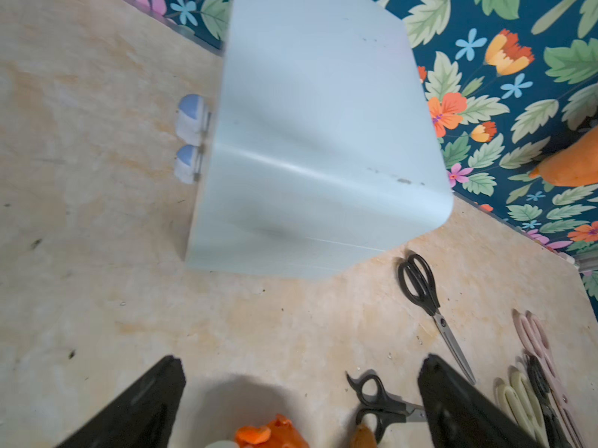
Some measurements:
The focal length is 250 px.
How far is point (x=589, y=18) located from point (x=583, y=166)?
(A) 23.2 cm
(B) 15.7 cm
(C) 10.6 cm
(B)
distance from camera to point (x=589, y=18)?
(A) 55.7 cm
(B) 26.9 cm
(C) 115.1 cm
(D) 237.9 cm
(B)
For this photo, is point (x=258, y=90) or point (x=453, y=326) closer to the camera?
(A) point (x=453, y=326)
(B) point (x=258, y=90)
(B)
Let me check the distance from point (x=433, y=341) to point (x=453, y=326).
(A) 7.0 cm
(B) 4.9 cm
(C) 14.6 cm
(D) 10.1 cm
(B)
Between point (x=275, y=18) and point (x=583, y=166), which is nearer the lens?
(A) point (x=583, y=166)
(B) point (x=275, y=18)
(B)
